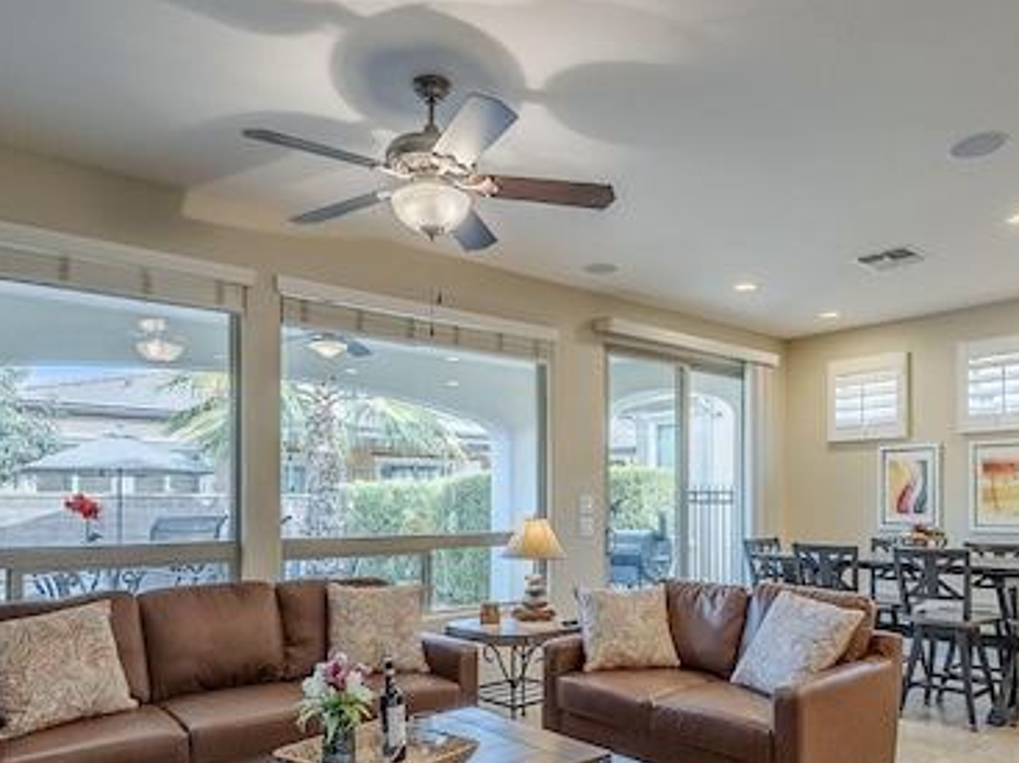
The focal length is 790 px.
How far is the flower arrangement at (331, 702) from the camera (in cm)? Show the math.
Endpoints: (333, 652), (333, 740)
Actual size ≈ 25.9 cm
Size in the image = 740 - 652 = 88 px
Distance = focal length * actual size / size in the image = 790 * 25.9 / 88 = 232.5 cm
